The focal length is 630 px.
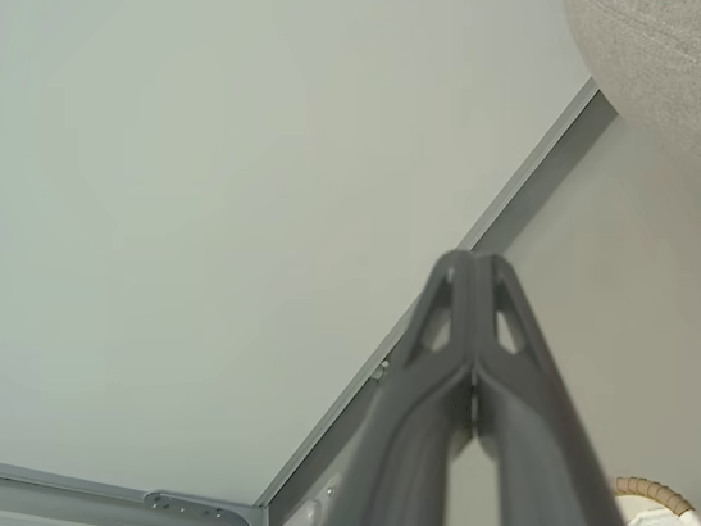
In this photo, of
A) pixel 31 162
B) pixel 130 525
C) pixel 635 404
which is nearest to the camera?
pixel 635 404

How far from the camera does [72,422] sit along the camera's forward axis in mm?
882

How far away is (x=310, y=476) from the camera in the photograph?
1.060 metres

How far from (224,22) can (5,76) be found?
8.08 inches

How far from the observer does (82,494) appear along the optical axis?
948 mm

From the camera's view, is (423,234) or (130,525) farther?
(130,525)

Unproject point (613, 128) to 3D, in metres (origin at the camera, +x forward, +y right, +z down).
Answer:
(0.741, 0.329, -0.168)

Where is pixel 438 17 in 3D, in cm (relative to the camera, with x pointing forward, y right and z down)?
(62.8, 9.1, -25.5)

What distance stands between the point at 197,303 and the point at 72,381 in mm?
191

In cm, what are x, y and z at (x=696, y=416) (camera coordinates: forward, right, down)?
(51.4, 30.0, 13.5)

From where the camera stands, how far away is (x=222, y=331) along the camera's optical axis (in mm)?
830

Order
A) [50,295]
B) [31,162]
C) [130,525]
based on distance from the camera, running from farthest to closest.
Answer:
[130,525] > [50,295] > [31,162]

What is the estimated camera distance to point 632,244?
645 millimetres

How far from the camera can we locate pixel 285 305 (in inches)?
32.24

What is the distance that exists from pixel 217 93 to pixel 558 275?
0.435 meters

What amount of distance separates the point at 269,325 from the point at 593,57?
58.0 cm

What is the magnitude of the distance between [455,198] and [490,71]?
163 mm

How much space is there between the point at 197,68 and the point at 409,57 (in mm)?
213

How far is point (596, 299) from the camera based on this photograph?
2.182 feet

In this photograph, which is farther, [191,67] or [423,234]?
[423,234]

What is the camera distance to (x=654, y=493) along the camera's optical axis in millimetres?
365

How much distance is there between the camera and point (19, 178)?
0.677m
